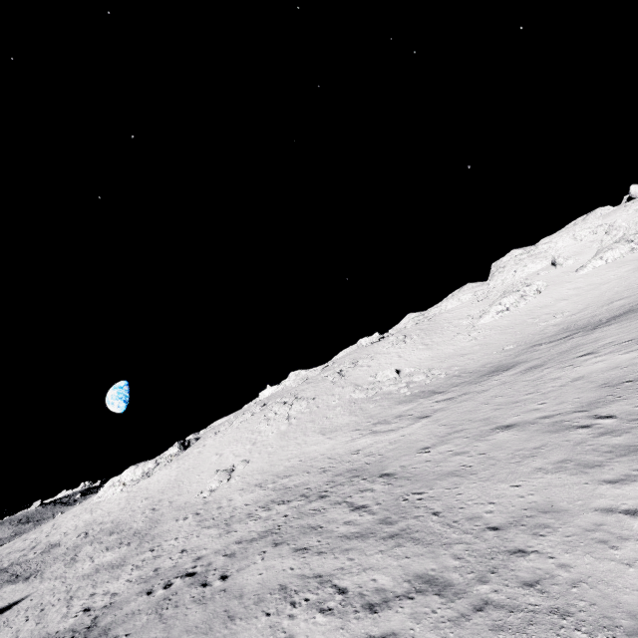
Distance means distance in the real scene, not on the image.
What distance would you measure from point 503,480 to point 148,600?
16.5m

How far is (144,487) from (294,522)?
33897 mm

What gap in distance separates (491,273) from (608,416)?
6210 cm

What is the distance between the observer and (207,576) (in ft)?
47.2

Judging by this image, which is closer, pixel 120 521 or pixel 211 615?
pixel 211 615

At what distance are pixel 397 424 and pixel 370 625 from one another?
1789cm

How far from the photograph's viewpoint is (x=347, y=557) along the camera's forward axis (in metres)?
11.3

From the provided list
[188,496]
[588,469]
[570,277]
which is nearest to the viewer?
[588,469]

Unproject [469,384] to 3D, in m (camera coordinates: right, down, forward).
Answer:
(13.06, 5.68, 27.77)

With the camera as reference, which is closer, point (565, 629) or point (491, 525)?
point (565, 629)

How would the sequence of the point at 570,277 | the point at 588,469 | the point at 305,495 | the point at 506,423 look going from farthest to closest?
the point at 570,277
the point at 305,495
the point at 506,423
the point at 588,469

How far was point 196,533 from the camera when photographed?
70.0 feet

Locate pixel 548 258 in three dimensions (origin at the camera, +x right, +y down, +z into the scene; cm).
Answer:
(4142, -1087, 5750)

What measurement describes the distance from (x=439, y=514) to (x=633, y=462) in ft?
21.1

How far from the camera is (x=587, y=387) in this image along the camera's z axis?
16.7m

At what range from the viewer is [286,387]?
56688mm

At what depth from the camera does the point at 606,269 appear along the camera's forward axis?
4328 centimetres

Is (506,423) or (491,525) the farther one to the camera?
(506,423)

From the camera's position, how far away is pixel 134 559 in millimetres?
21688

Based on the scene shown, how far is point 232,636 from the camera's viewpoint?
9.71 metres

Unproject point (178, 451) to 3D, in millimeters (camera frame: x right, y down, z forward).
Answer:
(-20773, 19590, 47312)

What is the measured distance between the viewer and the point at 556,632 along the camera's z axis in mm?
6441

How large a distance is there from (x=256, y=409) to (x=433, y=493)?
126 ft
